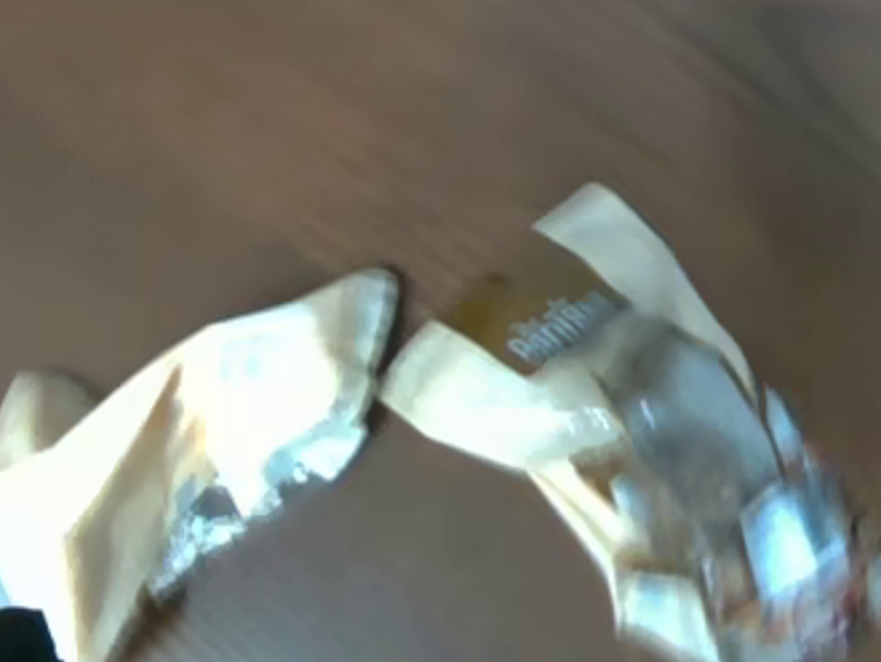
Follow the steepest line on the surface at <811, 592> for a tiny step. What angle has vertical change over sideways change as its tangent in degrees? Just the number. 17
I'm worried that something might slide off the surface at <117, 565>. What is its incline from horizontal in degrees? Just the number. 65
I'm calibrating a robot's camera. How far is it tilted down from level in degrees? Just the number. 73
